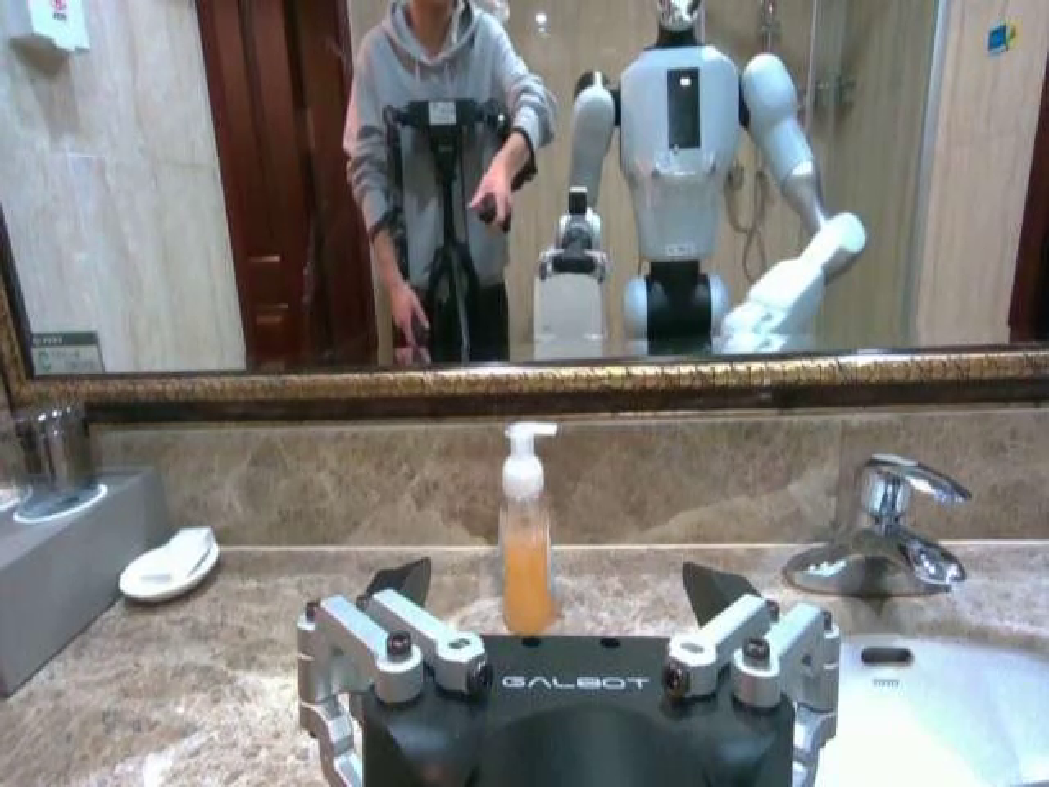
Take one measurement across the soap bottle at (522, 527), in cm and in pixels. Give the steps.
True size ~ 4.0 cm
Opposite edges: (500, 527), (549, 528)
Apparent size = sqrt((549 - 500)**2 + (528 - 527)**2) = 49 px
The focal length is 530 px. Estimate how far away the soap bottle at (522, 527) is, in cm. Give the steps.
Depth = focal length * true size / apparent size = 530 * 4.0 / 49 = 43.3 cm
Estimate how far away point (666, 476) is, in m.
0.51
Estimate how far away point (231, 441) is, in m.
0.53
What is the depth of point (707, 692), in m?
0.11
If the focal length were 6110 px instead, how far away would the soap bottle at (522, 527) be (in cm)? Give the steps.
Depth = focal length * true size / apparent size = 6110 * 4.0 / 49 = 498.8 cm
